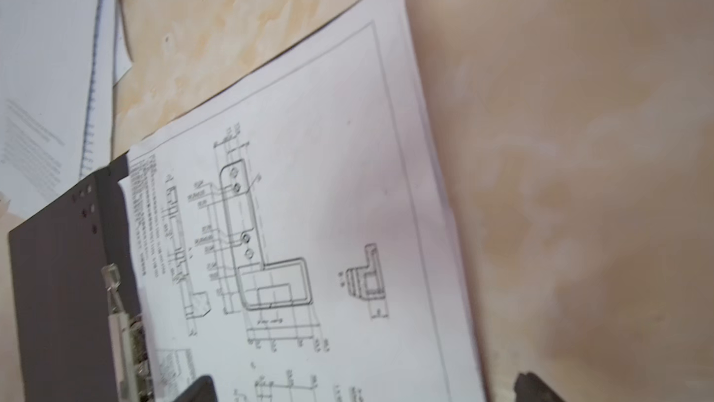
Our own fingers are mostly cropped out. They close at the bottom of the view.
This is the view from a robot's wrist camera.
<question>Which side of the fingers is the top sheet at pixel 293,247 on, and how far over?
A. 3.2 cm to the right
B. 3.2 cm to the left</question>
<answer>B</answer>
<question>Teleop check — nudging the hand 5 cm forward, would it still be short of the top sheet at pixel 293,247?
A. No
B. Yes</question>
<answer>B</answer>
